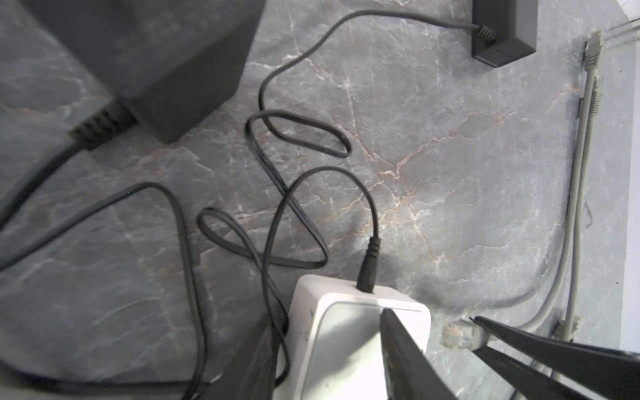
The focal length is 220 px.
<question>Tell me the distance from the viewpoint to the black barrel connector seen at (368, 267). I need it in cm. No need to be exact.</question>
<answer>approx. 11 cm</answer>
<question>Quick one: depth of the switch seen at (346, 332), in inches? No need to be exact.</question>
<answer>approx. 4 in</answer>
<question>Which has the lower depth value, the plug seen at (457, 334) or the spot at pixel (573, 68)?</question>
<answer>the plug seen at (457, 334)</answer>
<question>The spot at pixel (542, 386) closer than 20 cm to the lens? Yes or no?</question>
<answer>yes</answer>
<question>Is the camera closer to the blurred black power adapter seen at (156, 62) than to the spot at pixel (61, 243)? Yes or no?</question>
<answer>yes</answer>
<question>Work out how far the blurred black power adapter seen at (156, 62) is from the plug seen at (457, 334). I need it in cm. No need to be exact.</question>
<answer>approx. 17 cm</answer>
